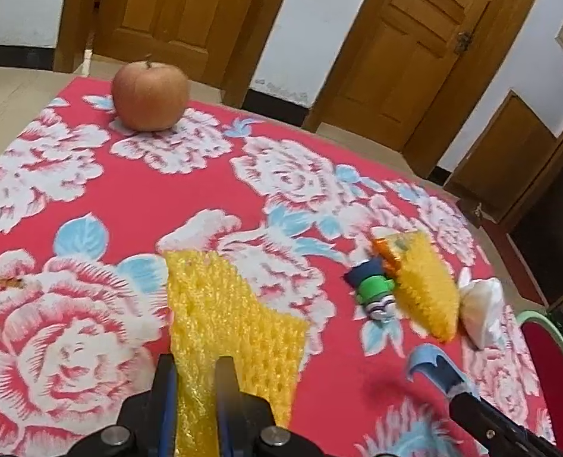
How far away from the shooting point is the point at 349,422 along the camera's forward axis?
18.4 centimetres

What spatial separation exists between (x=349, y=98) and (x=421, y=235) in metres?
2.04

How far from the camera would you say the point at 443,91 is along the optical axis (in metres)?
2.17

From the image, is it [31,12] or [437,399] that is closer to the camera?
[437,399]

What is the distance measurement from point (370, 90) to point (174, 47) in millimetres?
1170

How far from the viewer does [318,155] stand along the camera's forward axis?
41.5 centimetres

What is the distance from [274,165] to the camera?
354mm

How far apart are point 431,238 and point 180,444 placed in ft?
1.22

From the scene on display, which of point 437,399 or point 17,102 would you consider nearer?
point 437,399

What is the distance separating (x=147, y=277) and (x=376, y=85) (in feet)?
7.32

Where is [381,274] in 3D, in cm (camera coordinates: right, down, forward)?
(7.5, 3.2, 26.1)

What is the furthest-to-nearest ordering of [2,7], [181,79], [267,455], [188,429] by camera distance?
[2,7]
[181,79]
[188,429]
[267,455]

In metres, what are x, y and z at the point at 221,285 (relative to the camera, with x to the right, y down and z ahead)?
(-0.022, 0.021, 0.130)

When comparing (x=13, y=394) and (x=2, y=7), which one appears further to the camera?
(x=2, y=7)

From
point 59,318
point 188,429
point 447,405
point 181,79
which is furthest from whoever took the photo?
point 181,79

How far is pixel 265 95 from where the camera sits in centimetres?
182.4

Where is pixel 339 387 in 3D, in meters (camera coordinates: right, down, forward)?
(0.037, 0.091, 0.198)

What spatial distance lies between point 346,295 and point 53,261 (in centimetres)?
19.5

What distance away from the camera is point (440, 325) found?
0.27m

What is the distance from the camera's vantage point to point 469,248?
44.3 cm

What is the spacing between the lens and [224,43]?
69.57 inches

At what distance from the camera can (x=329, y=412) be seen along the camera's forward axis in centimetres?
18.3

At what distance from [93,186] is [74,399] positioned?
153mm
